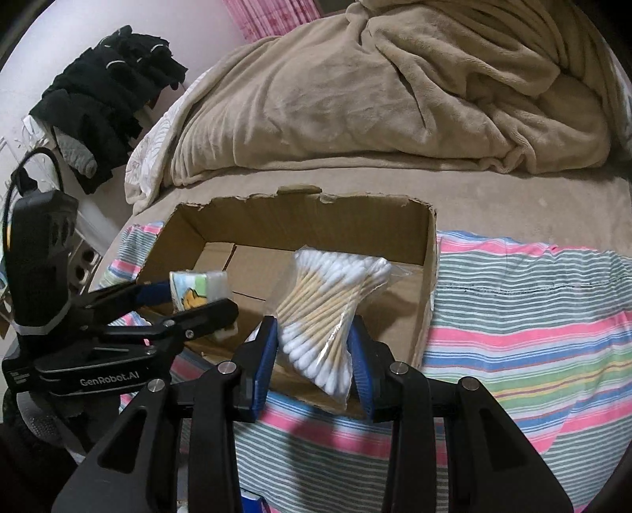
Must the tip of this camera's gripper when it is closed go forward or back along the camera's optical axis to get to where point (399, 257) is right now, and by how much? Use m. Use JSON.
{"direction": "forward", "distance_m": 0.050}

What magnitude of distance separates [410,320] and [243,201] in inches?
6.45

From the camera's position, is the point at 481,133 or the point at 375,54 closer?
the point at 481,133

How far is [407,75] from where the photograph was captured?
8.69 inches

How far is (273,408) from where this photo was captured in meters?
0.16

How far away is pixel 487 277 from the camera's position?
0.511 feet

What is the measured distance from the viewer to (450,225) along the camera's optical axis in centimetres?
22.8

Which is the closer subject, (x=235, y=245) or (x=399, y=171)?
(x=235, y=245)

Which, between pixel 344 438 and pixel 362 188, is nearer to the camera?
pixel 344 438

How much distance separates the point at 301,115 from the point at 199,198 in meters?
0.28

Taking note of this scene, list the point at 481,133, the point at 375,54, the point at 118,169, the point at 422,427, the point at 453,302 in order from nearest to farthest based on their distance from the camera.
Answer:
1. the point at 422,427
2. the point at 453,302
3. the point at 481,133
4. the point at 375,54
5. the point at 118,169

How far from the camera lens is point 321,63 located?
10.31 inches

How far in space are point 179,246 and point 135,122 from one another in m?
1.63

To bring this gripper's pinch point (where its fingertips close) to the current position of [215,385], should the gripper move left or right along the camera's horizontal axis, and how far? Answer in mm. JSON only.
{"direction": "left", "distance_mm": 32}

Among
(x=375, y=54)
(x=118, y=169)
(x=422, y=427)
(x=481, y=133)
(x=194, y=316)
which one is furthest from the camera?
(x=118, y=169)

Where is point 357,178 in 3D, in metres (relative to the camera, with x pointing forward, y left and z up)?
(0.319, -0.061, 0.110)

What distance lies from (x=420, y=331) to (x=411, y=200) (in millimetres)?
79

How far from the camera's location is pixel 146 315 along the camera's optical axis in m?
0.18

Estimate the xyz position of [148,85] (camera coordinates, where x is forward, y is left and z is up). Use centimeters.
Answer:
(100.4, 107.2, 112.5)

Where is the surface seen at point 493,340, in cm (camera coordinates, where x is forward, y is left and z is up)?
(13.5, -13.3, -6.1)

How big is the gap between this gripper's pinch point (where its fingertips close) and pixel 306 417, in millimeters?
78

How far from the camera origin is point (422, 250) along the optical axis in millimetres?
164

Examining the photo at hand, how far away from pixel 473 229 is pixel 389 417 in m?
0.23

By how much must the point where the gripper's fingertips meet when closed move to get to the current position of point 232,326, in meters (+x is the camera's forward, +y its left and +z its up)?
(0.017, 0.052, -0.007)

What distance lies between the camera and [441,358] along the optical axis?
0.14 metres

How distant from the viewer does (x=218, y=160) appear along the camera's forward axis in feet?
1.43

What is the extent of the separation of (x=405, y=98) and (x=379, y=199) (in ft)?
0.66
